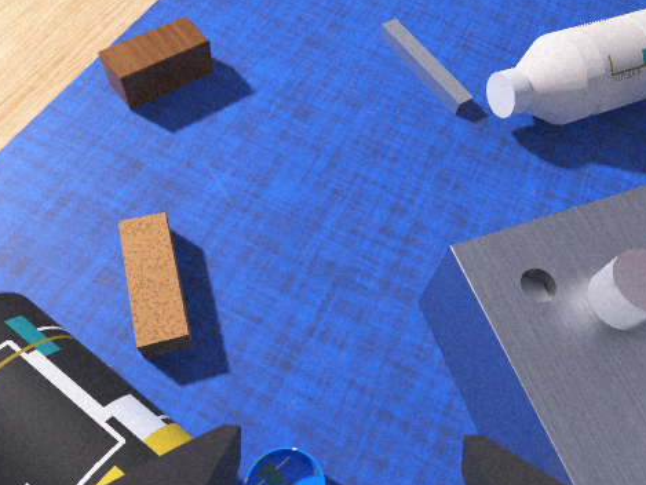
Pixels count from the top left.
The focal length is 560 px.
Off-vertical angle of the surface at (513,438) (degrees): 0°
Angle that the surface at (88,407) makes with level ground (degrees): 30°
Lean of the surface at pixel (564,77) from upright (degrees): 44°
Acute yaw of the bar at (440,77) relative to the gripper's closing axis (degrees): 52°
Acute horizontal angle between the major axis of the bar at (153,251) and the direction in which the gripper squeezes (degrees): 70°
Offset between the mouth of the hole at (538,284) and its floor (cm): 0.9 centimeters
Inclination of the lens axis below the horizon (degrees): 62°
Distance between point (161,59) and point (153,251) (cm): 13.0 centimeters
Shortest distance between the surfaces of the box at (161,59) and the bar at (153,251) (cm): 9.3 centimeters
